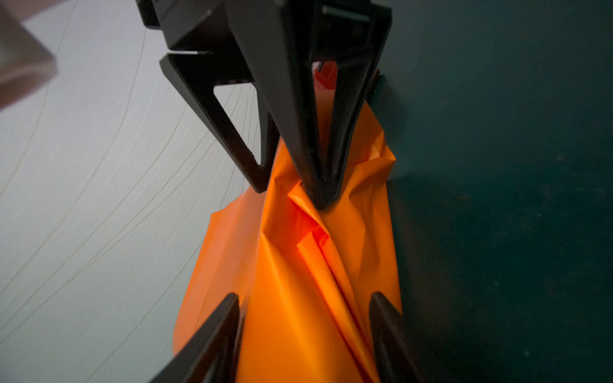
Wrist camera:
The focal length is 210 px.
### For this image, determine the depth of point x=502, y=32. I need it in centimetres. No need to be exact.
approximately 13 cm

### Say how far point x=167, y=329 is from point x=502, y=32. I need it in centimetres. No need to be exact.
approximately 61 cm

### nearer the camera? point x=112, y=312 or point x=424, y=118
point x=424, y=118

### Tell me the distance from the camera to point x=167, y=329. I need it in centimetres. No need to be exact.
approximately 43 cm

### Order point x=437, y=63 and point x=474, y=358 by distance to the camera: which is closest?
point x=474, y=358

### Estimate how far from the lens point x=550, y=290 is. I need it in centimetres. No need to be exact.
approximately 7 cm

